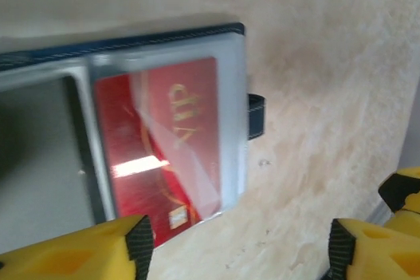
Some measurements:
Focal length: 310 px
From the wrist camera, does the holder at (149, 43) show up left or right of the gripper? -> It's left for the holder at (149, 43).
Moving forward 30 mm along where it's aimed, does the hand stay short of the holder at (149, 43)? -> yes
